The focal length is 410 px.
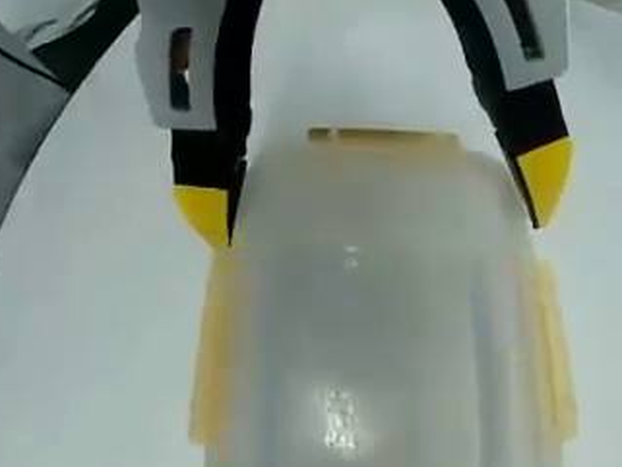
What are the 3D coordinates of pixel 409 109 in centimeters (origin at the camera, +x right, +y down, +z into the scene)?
(6.8, -9.1, 27.9)

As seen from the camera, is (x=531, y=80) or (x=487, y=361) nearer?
(x=531, y=80)

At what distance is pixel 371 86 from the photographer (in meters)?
0.299

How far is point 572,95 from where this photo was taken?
0.951 ft

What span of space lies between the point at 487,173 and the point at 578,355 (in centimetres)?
10.8

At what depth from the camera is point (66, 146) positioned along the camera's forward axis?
0.310m

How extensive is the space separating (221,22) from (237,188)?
0.066 metres

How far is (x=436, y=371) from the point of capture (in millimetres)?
145

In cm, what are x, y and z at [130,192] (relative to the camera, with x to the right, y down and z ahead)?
(-12.5, -3.2, 26.4)

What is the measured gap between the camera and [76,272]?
0.768 feet

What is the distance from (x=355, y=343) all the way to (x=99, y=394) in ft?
0.474

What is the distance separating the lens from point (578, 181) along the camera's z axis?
235 mm

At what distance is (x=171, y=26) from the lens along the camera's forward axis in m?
0.107

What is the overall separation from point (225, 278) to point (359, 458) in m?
0.092

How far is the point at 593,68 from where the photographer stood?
1.045ft

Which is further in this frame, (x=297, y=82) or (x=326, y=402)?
(x=297, y=82)

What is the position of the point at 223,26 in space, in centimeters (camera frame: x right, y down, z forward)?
(-2.8, -6.2, 10.9)

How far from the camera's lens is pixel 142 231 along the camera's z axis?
0.800 feet

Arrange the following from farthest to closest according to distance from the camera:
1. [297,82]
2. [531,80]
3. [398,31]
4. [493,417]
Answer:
[398,31] → [297,82] → [493,417] → [531,80]

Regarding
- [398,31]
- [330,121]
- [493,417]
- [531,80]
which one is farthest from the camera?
[398,31]

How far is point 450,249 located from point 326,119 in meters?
0.146

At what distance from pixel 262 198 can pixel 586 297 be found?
182mm

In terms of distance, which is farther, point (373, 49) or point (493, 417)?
point (373, 49)
